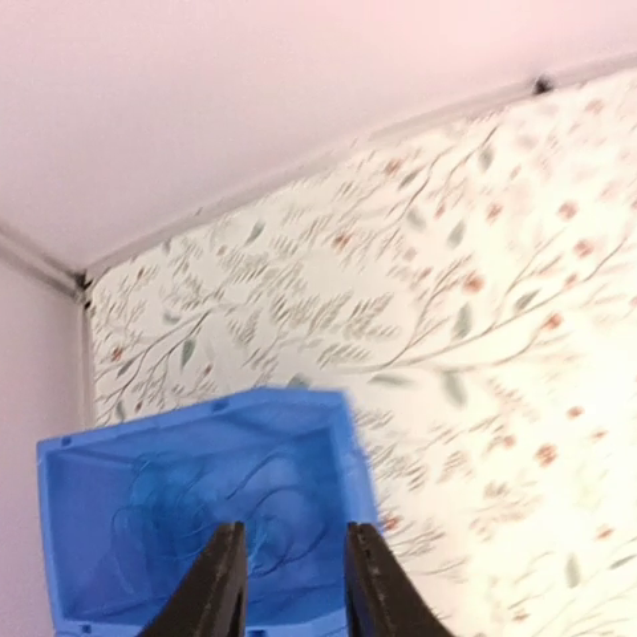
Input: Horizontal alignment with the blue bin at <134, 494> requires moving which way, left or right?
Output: Left.
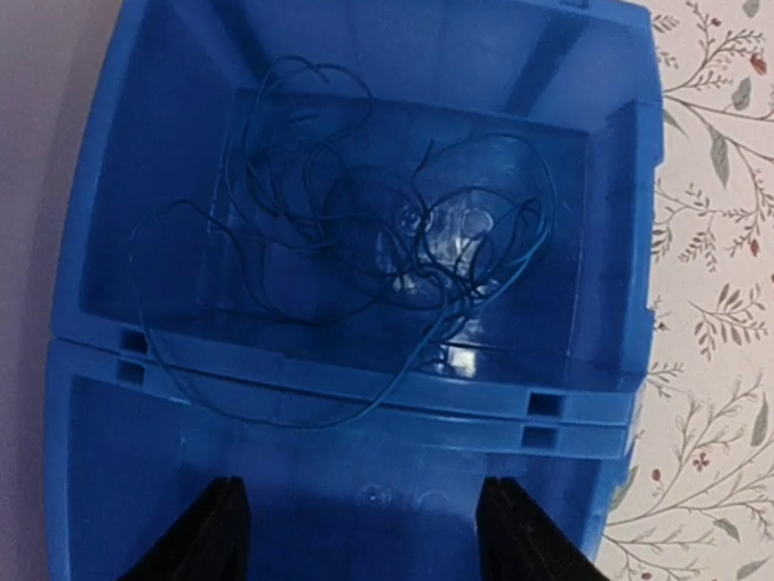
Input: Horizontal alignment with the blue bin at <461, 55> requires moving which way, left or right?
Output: Right.
